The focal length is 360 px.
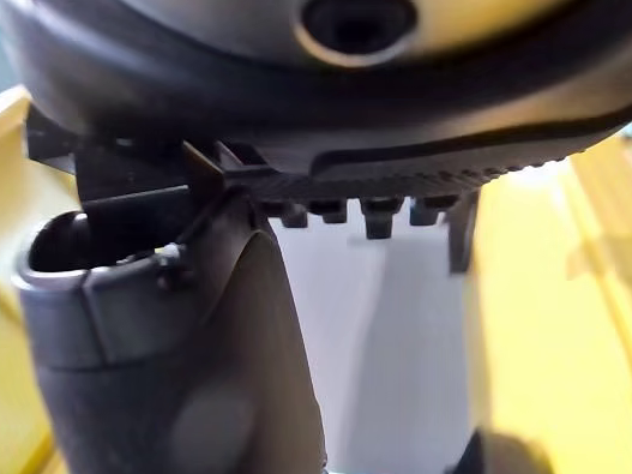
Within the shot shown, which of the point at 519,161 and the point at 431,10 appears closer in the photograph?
the point at 431,10

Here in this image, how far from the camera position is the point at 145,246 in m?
0.06

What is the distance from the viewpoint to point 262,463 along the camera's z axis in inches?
2.57

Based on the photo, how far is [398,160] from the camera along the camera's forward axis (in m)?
0.06

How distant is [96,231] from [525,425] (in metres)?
0.23

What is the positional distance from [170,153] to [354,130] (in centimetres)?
3.1

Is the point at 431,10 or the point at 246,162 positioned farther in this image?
the point at 246,162

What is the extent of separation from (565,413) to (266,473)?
160 millimetres

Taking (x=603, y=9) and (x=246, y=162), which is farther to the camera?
(x=246, y=162)

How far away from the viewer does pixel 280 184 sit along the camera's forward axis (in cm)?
7.7

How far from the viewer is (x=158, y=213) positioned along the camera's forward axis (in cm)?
6.3

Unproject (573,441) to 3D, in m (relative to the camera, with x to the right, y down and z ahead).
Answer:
(0.113, 0.090, 0.154)

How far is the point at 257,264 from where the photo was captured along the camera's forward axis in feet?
0.23

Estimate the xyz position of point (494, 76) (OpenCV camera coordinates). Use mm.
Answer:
(25, -22, 52)

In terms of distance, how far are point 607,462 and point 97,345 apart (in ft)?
0.58

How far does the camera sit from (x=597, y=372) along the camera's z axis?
0.14 m

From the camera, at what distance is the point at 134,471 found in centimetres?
5.8

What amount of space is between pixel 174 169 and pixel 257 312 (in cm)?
2.9

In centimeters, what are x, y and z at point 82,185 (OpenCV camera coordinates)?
(-4.0, -0.9, 6.3)

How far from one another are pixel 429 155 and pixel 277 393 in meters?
0.05

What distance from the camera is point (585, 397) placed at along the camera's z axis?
0.494ft
